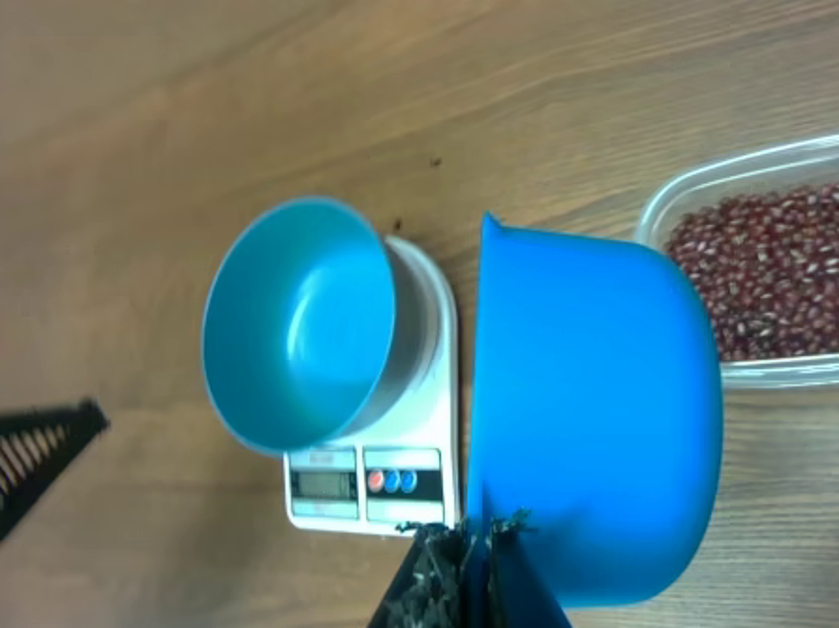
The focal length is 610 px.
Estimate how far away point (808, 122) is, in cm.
36.4
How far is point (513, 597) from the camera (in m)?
0.068
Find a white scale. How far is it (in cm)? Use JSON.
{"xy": [370, 480], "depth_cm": 44.4}
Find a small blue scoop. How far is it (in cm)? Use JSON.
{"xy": [595, 450], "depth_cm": 9.7}
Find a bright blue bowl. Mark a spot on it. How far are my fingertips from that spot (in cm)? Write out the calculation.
Where the fingertips would meet: at (483, 558), depth ~ 9.5 cm
Bright blue bowl: at (308, 334), depth ~ 46.6 cm
Forward = object depth - fingertip depth = 46.6 - 9.5 = 37.1 cm
Right of the fingertips ~ -13.5 cm
Down from the fingertips ~ -3.5 cm
Total distance = sqrt(forward**2 + right**2 + down**2) = sqrt(37.1**2 + (-13.5)**2 + (-3.5)**2) = 39.6 cm
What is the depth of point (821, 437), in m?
0.335
